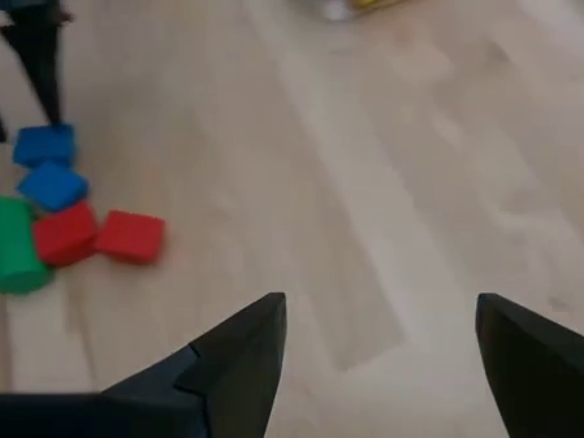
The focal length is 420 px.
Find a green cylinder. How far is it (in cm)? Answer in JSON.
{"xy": [20, 272], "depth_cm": 26.1}
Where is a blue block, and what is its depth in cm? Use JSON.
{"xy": [51, 186], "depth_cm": 29.3}
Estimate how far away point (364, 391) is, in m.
0.251
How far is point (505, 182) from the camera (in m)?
0.309
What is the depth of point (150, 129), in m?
0.337
